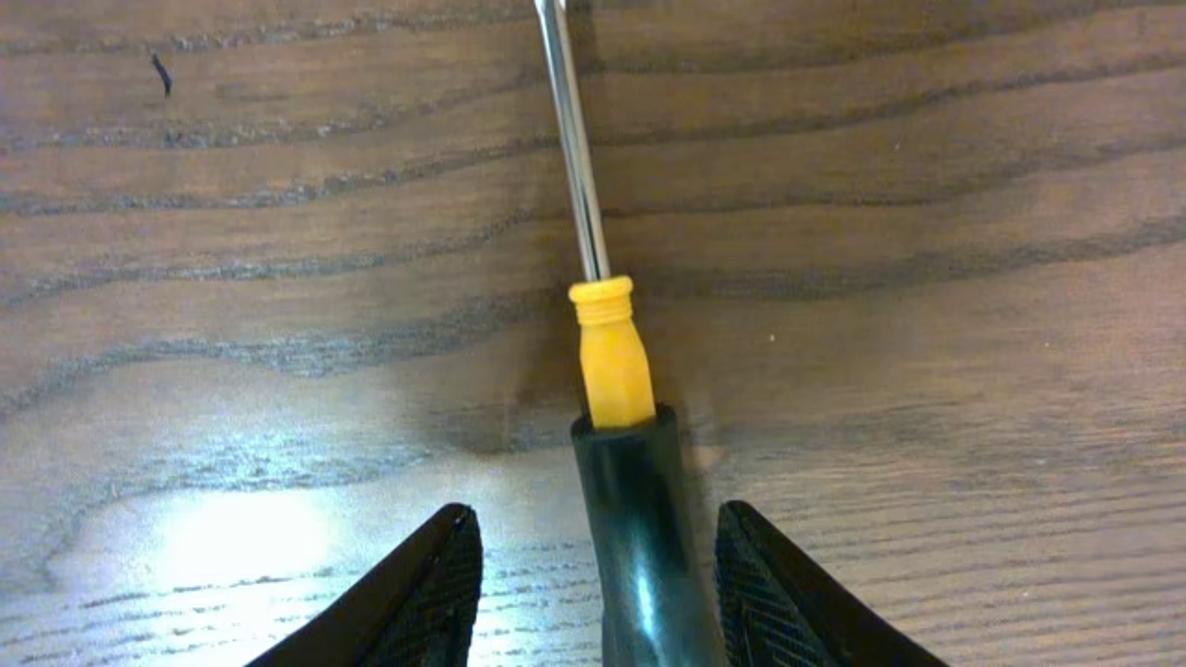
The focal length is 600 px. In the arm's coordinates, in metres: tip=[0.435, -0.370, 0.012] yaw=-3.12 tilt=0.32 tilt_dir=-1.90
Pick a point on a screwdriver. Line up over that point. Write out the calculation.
Screwdriver: pixel (640, 441)
Where the gripper would land: (575, 502)
Error right in the picture ≈ 0.008 m
Error up in the picture ≈ 0.017 m
Picture right, in the arm's axes = (cos(yaw), sin(yaw)) = (cos(-3.12), sin(-3.12)) = (-1.000, -0.022)
Picture up, in the arm's axes = (-sin(yaw), cos(yaw)) = (0.022, -1.000)
Move = error right × picture right + error up × picture up = 0.008 × (-1.000, -0.022) + 0.017 × (0.022, -1.000) = (-0.008, -0.017) m
New position = tip + move = (0.435, -0.370) + (-0.008, -0.017) = (0.427, -0.387) m
Length of the move = √((-0.008)² + (-0.017)²) = 0.019 m
Lined up to begin with (within 0.02 m)? 0.019 < 0.02, so yes
